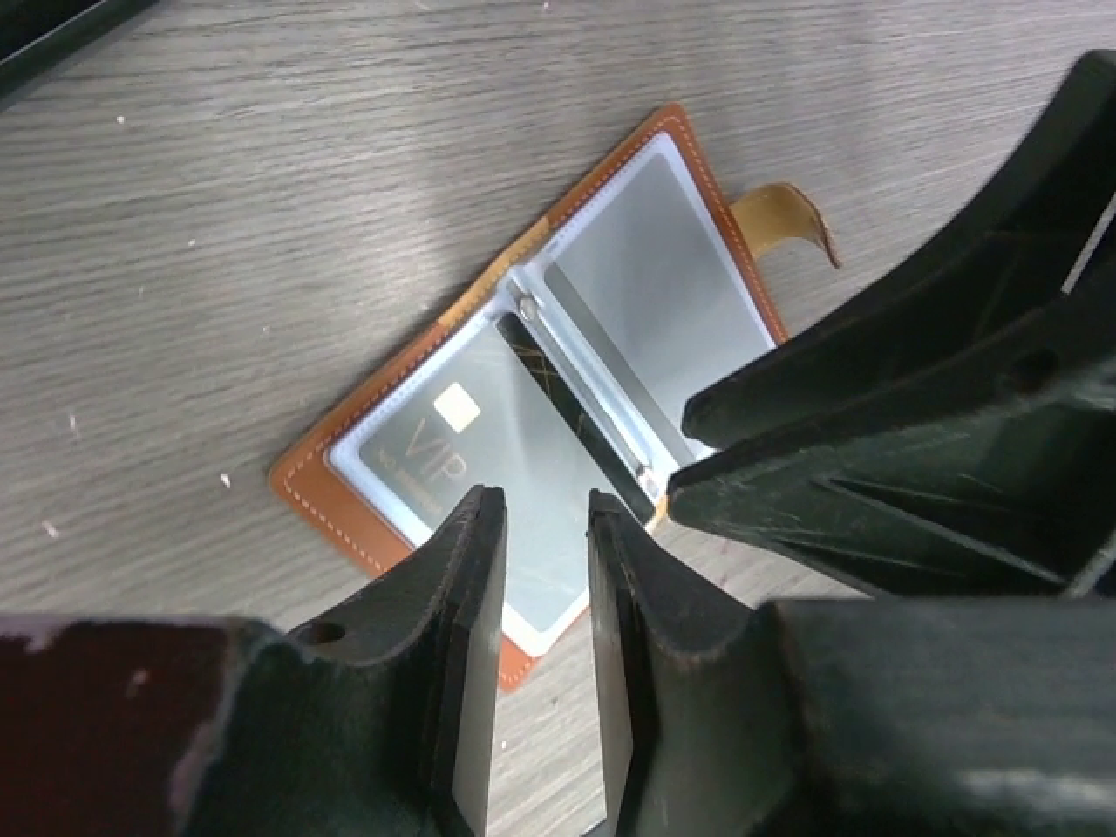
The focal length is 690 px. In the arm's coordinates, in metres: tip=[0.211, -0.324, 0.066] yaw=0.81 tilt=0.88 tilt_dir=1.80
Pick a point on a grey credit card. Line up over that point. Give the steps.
Grey credit card: pixel (494, 419)
Spot straight below the gripper: (450, 463)
Offset right in the image ~ 0.012 m
Offset up in the image ~ 0.012 m
Image right, in the arm's axes = (cos(yaw), sin(yaw)) = (cos(0.81), sin(0.81)) = (0.689, 0.724)
Image up, in the arm's axes = (-sin(yaw), cos(yaw)) = (-0.724, 0.689)
Move = offset right * image right + offset up * image up = 0.012 * (0.689, 0.724) + 0.012 * (-0.724, 0.689) = (0.000, 0.017) m
New position = tip + move = (0.211, -0.324) + (0.000, 0.017) = (0.211, -0.307) m
Distance to move = sqrt(0.000**2 + 0.017**2) = 0.017 m
Lined up before the move (within 0.02 m)? 0.017 < 0.02, so yes
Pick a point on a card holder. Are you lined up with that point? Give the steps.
Card holder: pixel (544, 391)
Spot straight below the gripper: (450, 463)
Offset right in the image ~ 0.029 m
Offset up in the image ~ 0.018 m
Image right, in the arm's axes = (cos(yaw), sin(yaw)) = (cos(0.81), sin(0.81)) = (0.689, 0.724)
Image up, in the arm's axes = (-sin(yaw), cos(yaw)) = (-0.724, 0.689)
Move = offset right * image right + offset up * image up = 0.029 * (0.689, 0.724) + 0.018 * (-0.724, 0.689) = (0.007, 0.033) m
New position = tip + move = (0.211, -0.324) + (0.007, 0.033) = (0.218, -0.291) m
Distance to move = sqrt(0.007**2 + 0.033**2) = 0.034 m
Lined up (within 0.02 m)? 0.034 >= 0.02, so no
